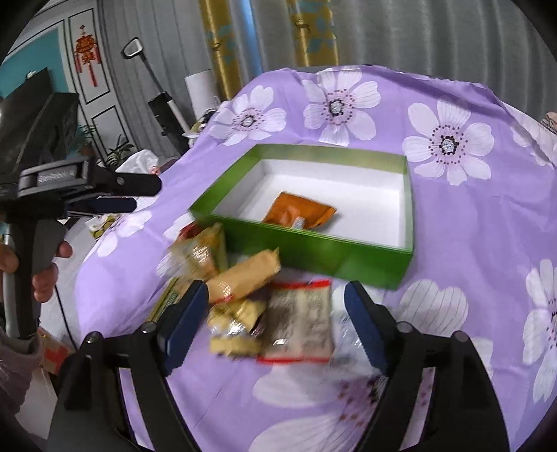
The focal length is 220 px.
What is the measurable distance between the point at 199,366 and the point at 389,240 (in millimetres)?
274

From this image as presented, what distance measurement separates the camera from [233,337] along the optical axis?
0.529 feet

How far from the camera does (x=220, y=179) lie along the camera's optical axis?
0.312 metres

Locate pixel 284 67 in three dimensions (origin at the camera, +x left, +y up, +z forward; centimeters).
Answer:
(-2.8, 78.7, 85.9)

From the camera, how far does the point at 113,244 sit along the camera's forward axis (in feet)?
1.127

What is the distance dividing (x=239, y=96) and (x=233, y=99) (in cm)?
2.7

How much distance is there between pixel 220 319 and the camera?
0.579 ft

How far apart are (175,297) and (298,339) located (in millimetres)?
145

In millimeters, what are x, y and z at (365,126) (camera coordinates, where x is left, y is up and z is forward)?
(-215, 247, 463)

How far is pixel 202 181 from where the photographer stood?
1.448ft

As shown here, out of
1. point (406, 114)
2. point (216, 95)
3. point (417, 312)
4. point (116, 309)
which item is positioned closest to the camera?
point (417, 312)

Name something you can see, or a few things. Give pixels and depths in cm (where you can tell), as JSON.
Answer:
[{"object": "red-edged clear packet", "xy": [300, 324]}, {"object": "green box", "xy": [313, 243], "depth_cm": 20.6}]

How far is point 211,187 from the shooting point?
0.973 ft

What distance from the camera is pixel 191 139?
2.241ft

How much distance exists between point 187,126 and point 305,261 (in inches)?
54.99

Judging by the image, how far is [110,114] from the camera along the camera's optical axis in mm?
1509

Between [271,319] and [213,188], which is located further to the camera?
[213,188]

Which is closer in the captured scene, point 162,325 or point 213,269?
point 162,325
